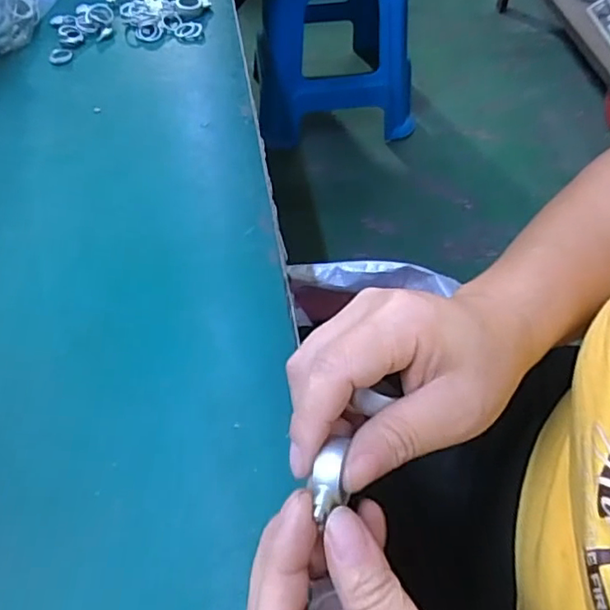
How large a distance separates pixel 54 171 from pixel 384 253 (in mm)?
916

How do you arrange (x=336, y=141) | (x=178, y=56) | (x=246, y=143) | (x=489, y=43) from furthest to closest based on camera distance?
(x=489, y=43) → (x=336, y=141) → (x=178, y=56) → (x=246, y=143)

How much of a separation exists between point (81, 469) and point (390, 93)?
1189 millimetres

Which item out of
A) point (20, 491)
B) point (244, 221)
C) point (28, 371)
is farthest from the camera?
point (244, 221)

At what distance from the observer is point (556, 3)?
128.0 centimetres

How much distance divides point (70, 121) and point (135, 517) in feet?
1.011

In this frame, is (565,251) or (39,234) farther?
(39,234)

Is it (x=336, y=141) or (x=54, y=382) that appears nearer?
(x=54, y=382)

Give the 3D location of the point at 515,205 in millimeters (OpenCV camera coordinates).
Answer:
(489, -241, 1273)

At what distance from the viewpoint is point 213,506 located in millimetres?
283

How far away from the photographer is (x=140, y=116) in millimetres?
428

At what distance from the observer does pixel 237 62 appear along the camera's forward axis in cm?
46.0

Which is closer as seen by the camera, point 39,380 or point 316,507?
point 316,507

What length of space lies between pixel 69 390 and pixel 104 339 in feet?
0.109

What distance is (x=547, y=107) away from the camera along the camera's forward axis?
1.340 metres

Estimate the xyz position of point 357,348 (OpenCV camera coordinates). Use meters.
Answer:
(0.020, 0.015, 0.221)

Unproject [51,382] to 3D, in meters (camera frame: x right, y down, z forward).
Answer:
(-0.142, 0.040, 0.312)

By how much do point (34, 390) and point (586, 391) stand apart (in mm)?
278

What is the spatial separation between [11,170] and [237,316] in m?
0.225

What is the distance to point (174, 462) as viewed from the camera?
293 millimetres

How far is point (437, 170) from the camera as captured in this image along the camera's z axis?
1336 mm

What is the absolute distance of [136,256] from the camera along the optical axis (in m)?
0.359

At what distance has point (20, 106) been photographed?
43.6 centimetres
